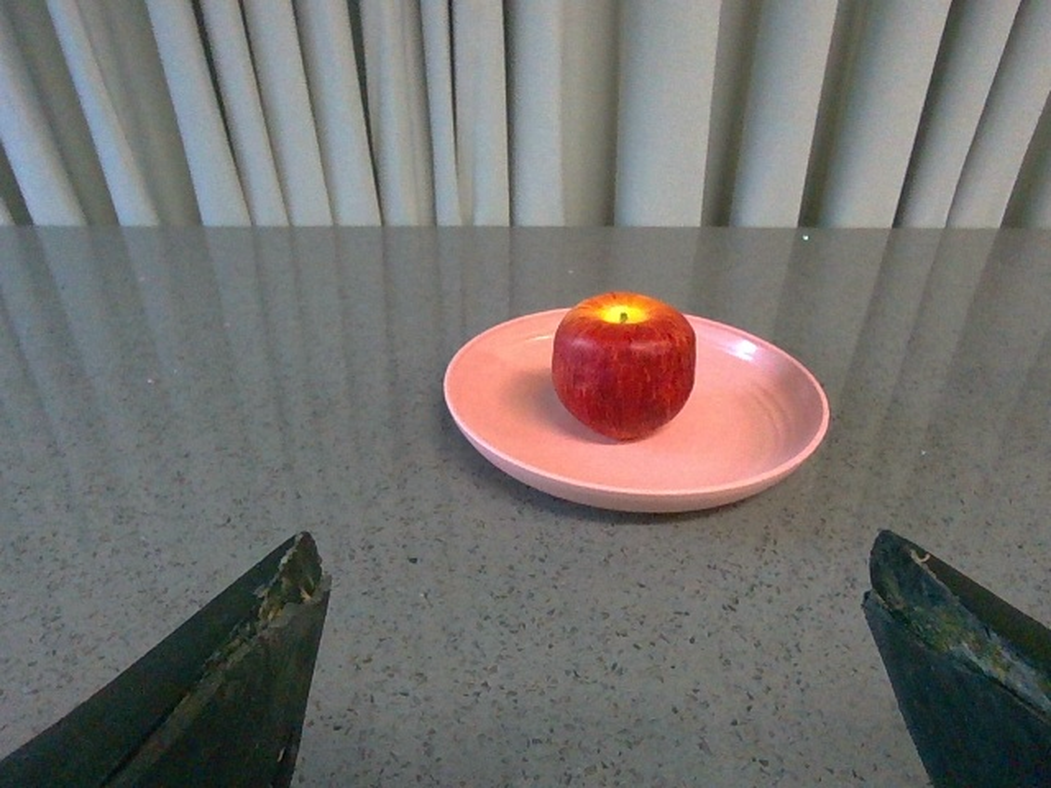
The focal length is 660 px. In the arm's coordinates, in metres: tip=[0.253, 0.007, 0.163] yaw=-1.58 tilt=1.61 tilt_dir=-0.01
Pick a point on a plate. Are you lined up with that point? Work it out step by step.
Plate: at (752, 419)
Going straight down, the gripper lands: below the image
Gap right in the image ~ 0.116 m
Gap up in the image ~ 0.226 m
Image right, in the arm's axes = (cos(yaw), sin(yaw)) = (cos(-1.58), sin(-1.58)) = (-0.009, -1.000)
Image up, in the arm's axes = (-sin(yaw), cos(yaw)) = (1.000, -0.009)
Move = gap right * image right + gap up * image up = 0.116 * (-0.009, -1.000) + 0.226 * (1.000, -0.009) = (0.225, -0.118) m
New position = tip + move = (0.253, 0.007) + (0.225, -0.118) = (0.478, -0.111) m
Distance to move = sqrt(0.225**2 + (-0.118)**2) = 0.254 m
Lined up (within 0.02 m)? 0.254 >= 0.02, so no
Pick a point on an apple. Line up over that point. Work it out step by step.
Apple: at (626, 345)
Going straight down, the gripper lands: below the image
Gap right in the image ~ 0.038 m
Gap up in the image ~ 0.196 m
Image right, in the arm's axes = (cos(yaw), sin(yaw)) = (cos(-1.58), sin(-1.58)) = (-0.009, -1.000)
Image up, in the arm's axes = (-sin(yaw), cos(yaw)) = (1.000, -0.009)
Move = gap right * image right + gap up * image up = 0.038 * (-0.009, -1.000) + 0.196 * (1.000, -0.009) = (0.196, -0.040) m
New position = tip + move = (0.253, 0.007) + (0.196, -0.040) = (0.449, -0.033) m
Distance to move = sqrt(0.196**2 + (-0.040)**2) = 0.200 m
Already lined up (within 0.02 m)? 0.200 >= 0.02, so no
